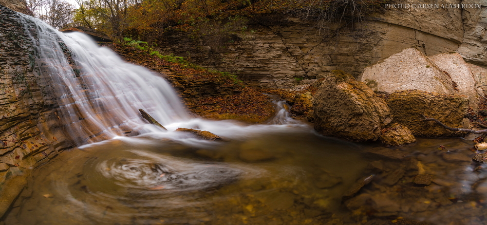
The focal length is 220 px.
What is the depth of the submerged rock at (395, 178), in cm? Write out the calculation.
Opposite edges: (384, 183), (403, 170)
Real size ≈ 39.8 cm
Size in the image = √((403 - 384)² + (183 - 170)²) = 23 px
Depth = focal length · real size / size in the image = 220 · 39.8 / 23 = 380.7 cm
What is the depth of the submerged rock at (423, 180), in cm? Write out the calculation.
Opposite edges: (413, 180), (432, 179)
Real size ≈ 29.5 cm
Size in the image = √((432 - 413)² + (180 - 179)²) = 19 px
Depth = focal length · real size / size in the image = 220 · 29.5 / 19 = 341.6 cm
